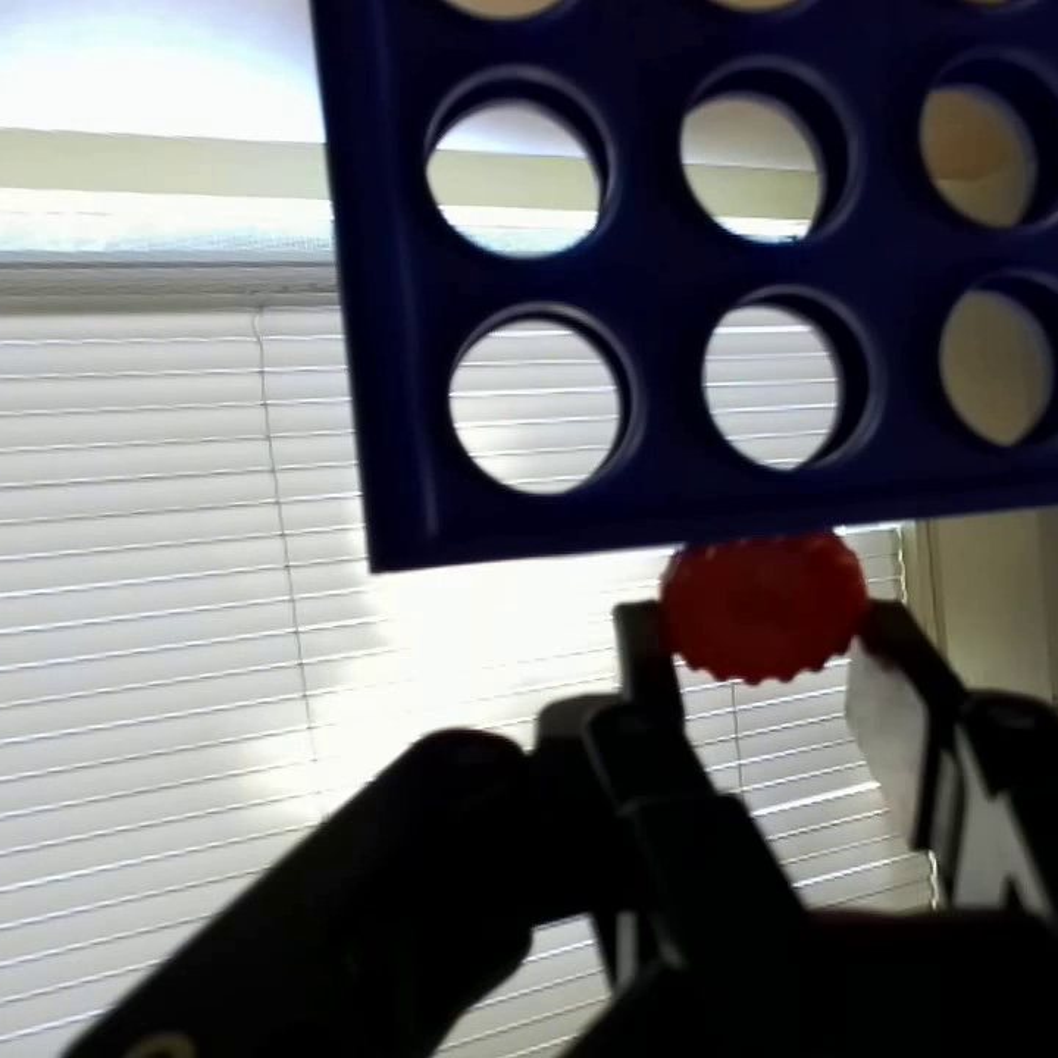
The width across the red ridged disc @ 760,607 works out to 21 mm.
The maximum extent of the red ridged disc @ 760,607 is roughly 31 mm.
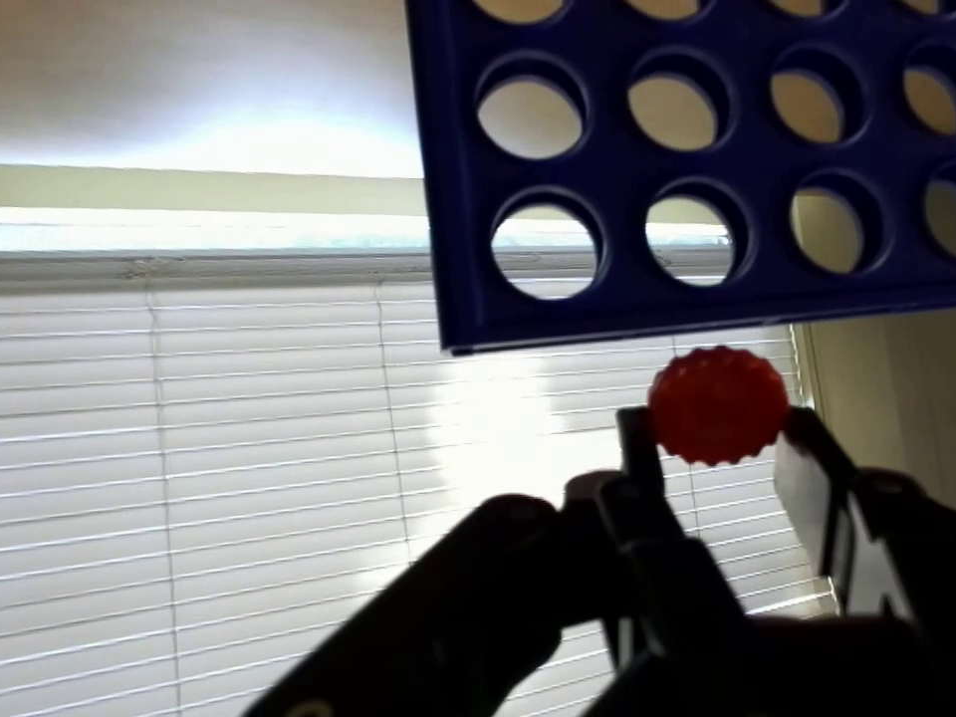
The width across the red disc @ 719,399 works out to 30 mm.
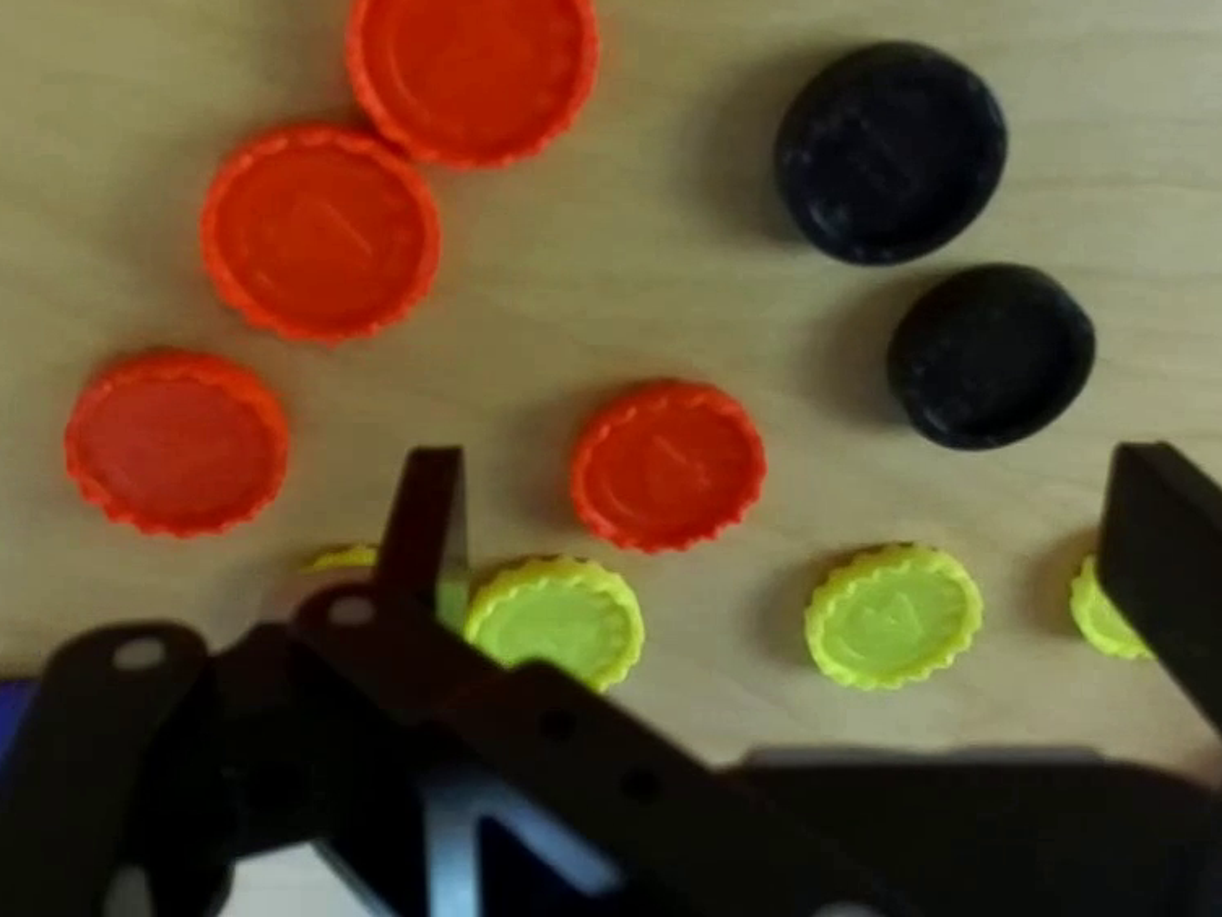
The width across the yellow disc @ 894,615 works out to 33 mm.
